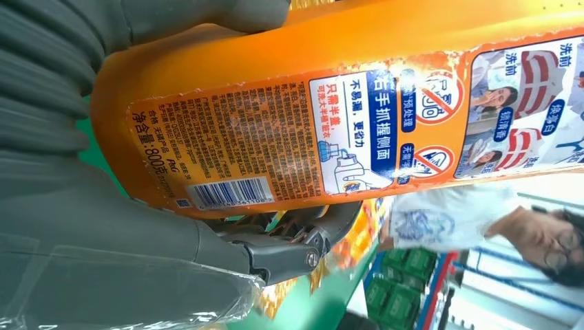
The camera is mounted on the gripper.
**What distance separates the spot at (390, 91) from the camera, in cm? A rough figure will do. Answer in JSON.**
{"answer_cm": 9}

